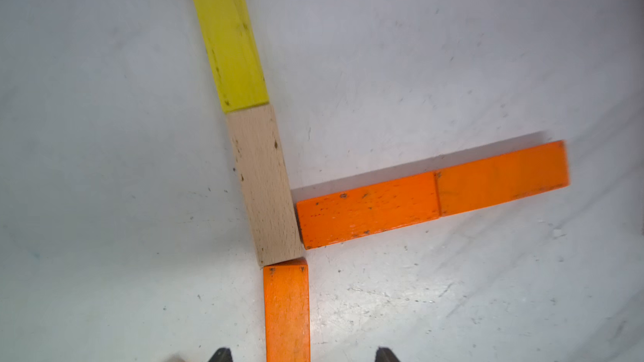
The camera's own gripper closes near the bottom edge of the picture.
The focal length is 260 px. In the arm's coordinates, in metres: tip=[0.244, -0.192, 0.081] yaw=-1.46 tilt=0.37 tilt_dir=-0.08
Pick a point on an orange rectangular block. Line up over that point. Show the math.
Orange rectangular block: at (283, 277)
Where the gripper would land: (290, 288)
Error right in the image ≈ -0.004 m
Error up in the image ≈ 0.007 m
Image right, in the arm's axes = (cos(yaw), sin(yaw)) = (cos(-1.46), sin(-1.46)) = (0.111, -0.994)
Image up, in the arm's axes = (-sin(yaw), cos(yaw)) = (0.994, 0.111)
Move = error right × image right + error up × image up = -0.004 × (0.111, -0.994) + 0.007 × (0.994, 0.111) = (0.007, 0.005) m
Target = tip + move = (0.244, -0.192) + (0.007, 0.005) = (0.251, -0.187) m
Distance to move = √(0.007² + 0.005²) = 0.009 m
Lined up to begin with (within 0.02 m)? 0.009 < 0.02, so yes
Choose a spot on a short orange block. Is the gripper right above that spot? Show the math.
Short orange block: at (355, 213)
Where the gripper would land: (290, 288)
Error right in the image ≈ 0.039 m
Error up in the image ≈ 0.044 m
Image right, in the arm's axes = (cos(yaw), sin(yaw)) = (cos(-1.46), sin(-1.46)) = (0.111, -0.994)
Image up, in the arm's axes = (-sin(yaw), cos(yaw)) = (0.994, 0.111)
Move = error right × image right + error up × image up = 0.039 × (0.111, -0.994) + 0.044 × (0.994, 0.111) = (0.048, -0.034) m
Target = tip + move = (0.244, -0.192) + (0.048, -0.034) = (0.292, -0.226) m
Distance to move = √(0.048² + (-0.034)²) = 0.059 m
Lined up (within 0.02 m)? 0.059 ≥ 0.02, so no
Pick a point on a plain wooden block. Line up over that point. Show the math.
Plain wooden block: at (253, 125)
Where the gripper would land: (290, 288)
Error right in the image ≈ -0.021 m
Error up in the image ≈ 0.092 m
Image right, in the arm's axes = (cos(yaw), sin(yaw)) = (cos(-1.46), sin(-1.46)) = (0.111, -0.994)
Image up, in the arm's axes = (-sin(yaw), cos(yaw)) = (0.994, 0.111)
Move = error right × image right + error up × image up = -0.021 × (0.111, -0.994) + 0.092 × (0.994, 0.111) = (0.089, 0.031) m
Target = tip + move = (0.244, -0.192) + (0.089, 0.031) = (0.333, -0.161) m
Distance to move = √(0.089² + 0.031²) = 0.094 m
Lined up to begin with (within 0.02 m)? 0.094 ≥ 0.02, so no
